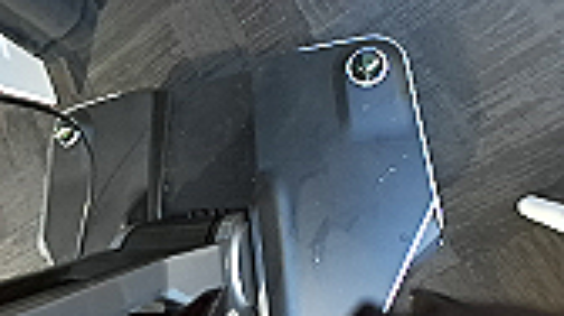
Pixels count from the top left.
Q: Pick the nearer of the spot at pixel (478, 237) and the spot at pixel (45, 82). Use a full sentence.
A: Of the spot at pixel (478, 237) and the spot at pixel (45, 82), the camera is closer to the spot at pixel (478, 237).
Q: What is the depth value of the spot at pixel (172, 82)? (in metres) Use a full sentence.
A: From the lens, the spot at pixel (172, 82) is about 0.818 m away.
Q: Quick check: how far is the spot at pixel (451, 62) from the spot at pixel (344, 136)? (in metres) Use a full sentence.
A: The distance from the spot at pixel (451, 62) to the spot at pixel (344, 136) is 0.427 m.
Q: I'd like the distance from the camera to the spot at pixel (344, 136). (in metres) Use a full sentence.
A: From where the picture was taken, the spot at pixel (344, 136) is about 0.411 m away.
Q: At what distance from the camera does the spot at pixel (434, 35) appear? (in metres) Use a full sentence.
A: The spot at pixel (434, 35) is at a depth of 0.663 m.
